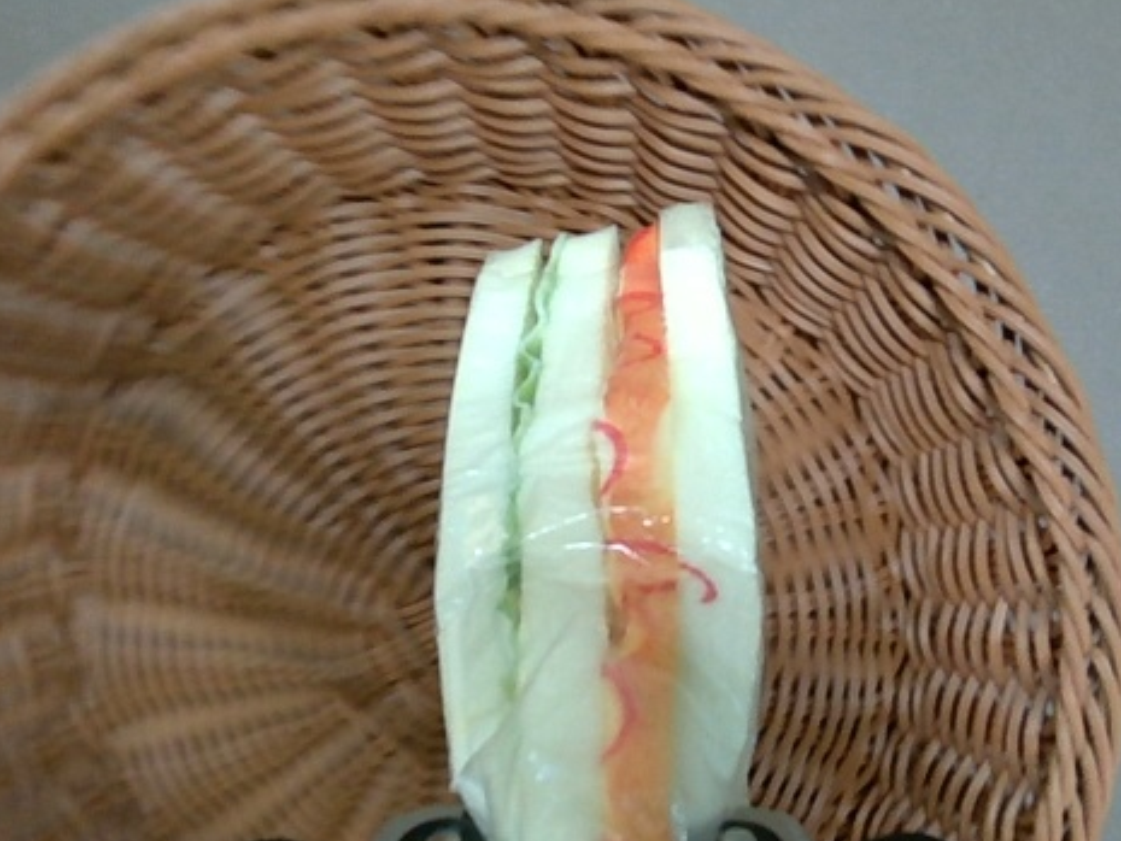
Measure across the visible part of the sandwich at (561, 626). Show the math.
True size ~ 4.7 cm
Opposite edges: (439, 637), (761, 609)
Size in pixels = sqrt((761 - 439)**2 + (637 - 609)**2) = 323 px
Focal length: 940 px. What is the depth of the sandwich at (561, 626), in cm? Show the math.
Distance from the camera = focal length * true size / size in pixels = 940 * 4.7 / 323 = 13.7 cm
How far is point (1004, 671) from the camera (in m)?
0.21
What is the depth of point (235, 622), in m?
0.24
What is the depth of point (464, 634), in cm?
13.4
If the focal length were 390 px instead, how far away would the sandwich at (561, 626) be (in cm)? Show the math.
Distance from the camera = focal length * true size / size in pixels = 390 * 4.7 / 323 = 5.7 cm
